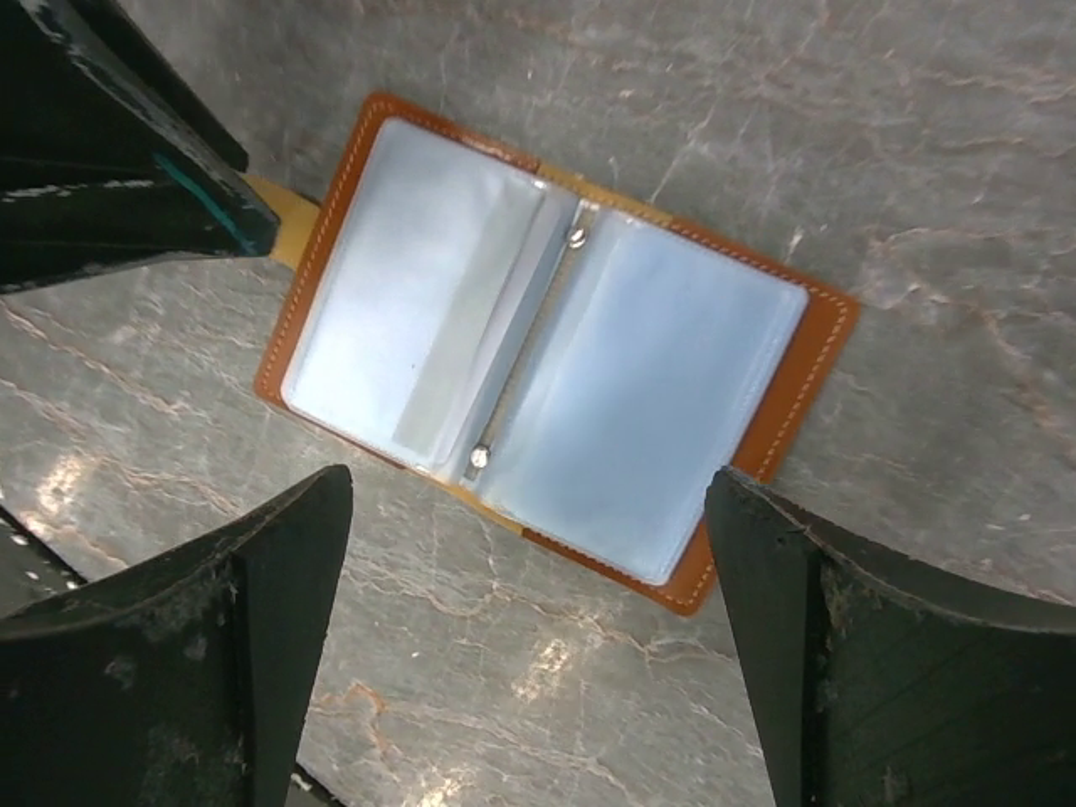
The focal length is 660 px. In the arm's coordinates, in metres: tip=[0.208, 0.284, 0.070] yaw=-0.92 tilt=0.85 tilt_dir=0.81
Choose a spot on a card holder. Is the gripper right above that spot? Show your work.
Card holder: pixel (495, 311)
Spot straight below the gripper: (553, 457)
Offset right in the picture: about -0.017 m
Offset up in the picture: about 0.043 m
Picture right, in the arm's axes = (cos(yaw), sin(yaw)) = (cos(-0.92), sin(-0.92)) = (0.606, -0.796)
Picture up, in the arm's axes = (-sin(yaw), cos(yaw)) = (0.796, 0.606)
Move = offset right * picture right + offset up * picture up = -0.017 * (0.606, -0.796) + 0.043 * (0.796, 0.606) = (0.024, 0.040) m
New position = tip + move = (0.208, 0.284) + (0.024, 0.040) = (0.232, 0.324) m
Distance to move = sqrt(0.024^2 + 0.040^2) = 0.047 m
Lined up (within 0.02 m)? 0.047 >= 0.02, so no
